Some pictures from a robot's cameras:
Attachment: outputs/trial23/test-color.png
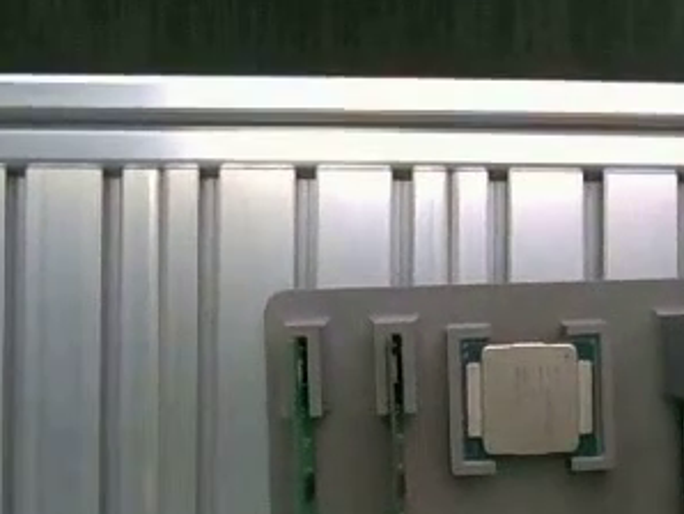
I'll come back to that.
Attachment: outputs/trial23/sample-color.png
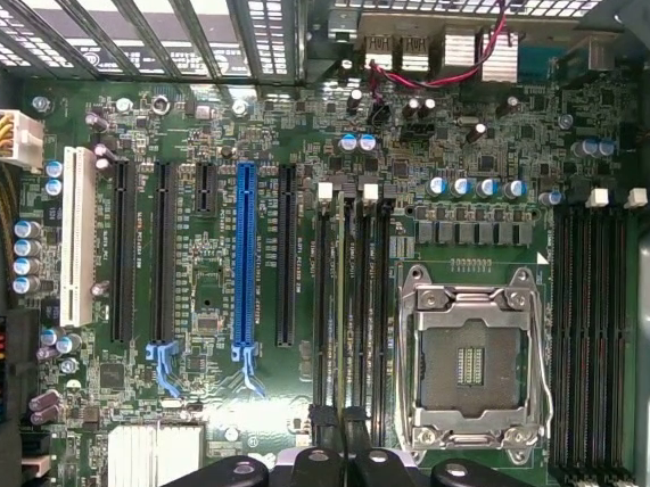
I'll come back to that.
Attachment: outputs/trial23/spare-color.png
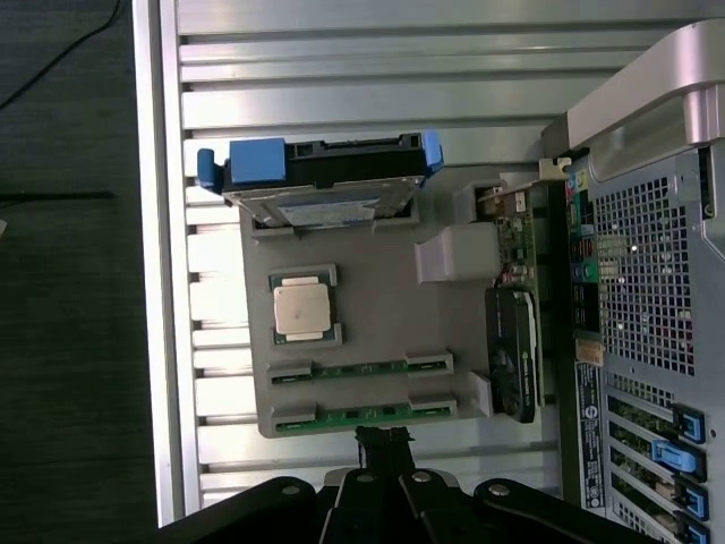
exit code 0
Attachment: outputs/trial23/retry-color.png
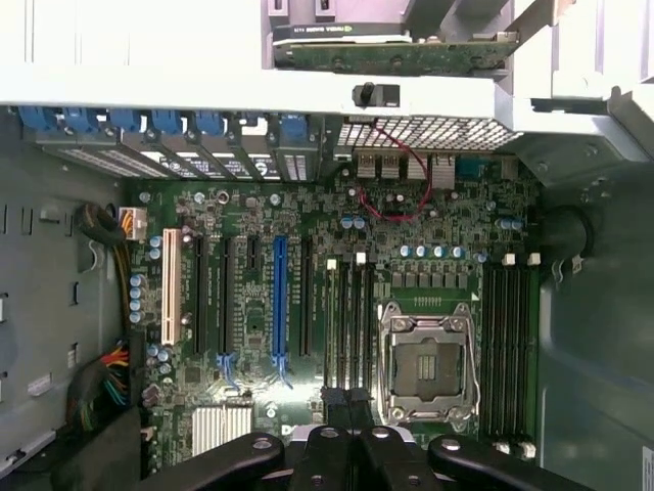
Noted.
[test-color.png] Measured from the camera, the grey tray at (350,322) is 0.367 meters away.
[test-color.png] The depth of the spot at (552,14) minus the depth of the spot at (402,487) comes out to 0.897 meters.
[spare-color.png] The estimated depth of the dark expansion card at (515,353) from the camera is 0.301 meters.
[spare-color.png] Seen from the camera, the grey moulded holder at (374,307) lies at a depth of 0.366 meters.
